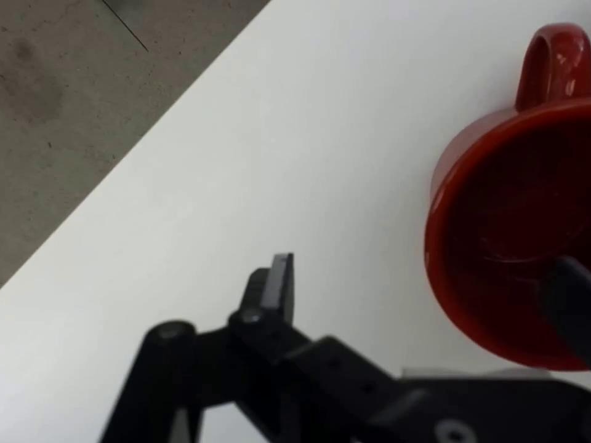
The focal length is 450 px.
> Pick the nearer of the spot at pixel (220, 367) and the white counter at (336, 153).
I'd say the spot at pixel (220, 367).
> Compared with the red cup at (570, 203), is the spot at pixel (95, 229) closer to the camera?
No.
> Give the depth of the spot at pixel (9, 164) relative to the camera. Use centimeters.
131.4 centimeters from the camera.
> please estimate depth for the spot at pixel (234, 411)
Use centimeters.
Maybe 29.5 centimeters.
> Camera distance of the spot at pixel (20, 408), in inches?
Roughly 13.2 inches from the viewpoint.
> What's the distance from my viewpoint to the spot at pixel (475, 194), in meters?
Roughly 0.216 meters from the viewpoint.
